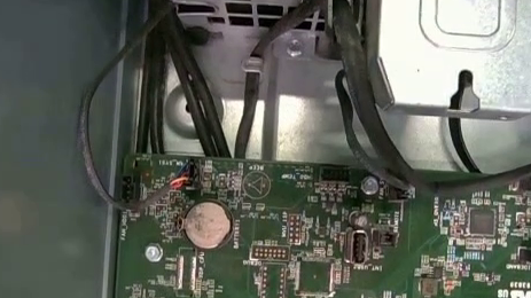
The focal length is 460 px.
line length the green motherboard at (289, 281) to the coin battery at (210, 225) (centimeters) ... 4
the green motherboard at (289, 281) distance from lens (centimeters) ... 20
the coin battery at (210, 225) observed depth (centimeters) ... 20
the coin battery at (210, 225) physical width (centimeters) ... 2
